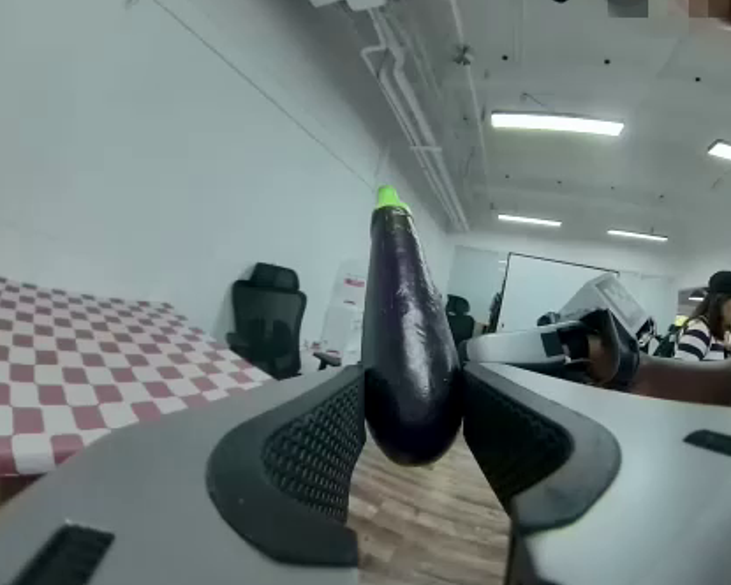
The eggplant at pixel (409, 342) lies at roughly 0.11 m from the camera.
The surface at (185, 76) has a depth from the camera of 0.99 m.
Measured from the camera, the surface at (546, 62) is 1.55 m away.
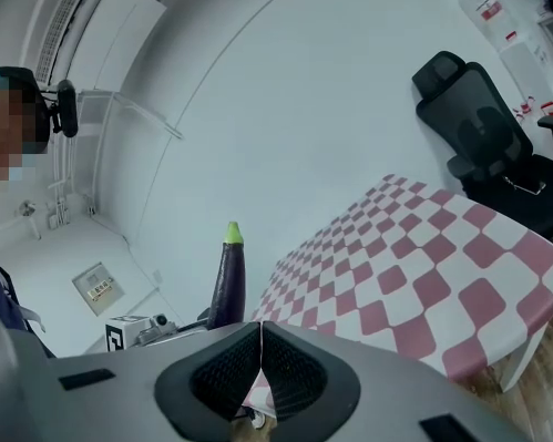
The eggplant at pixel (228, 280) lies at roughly 0.18 m from the camera.
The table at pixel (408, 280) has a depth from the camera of 0.32 m.
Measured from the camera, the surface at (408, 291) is 0.30 m away.
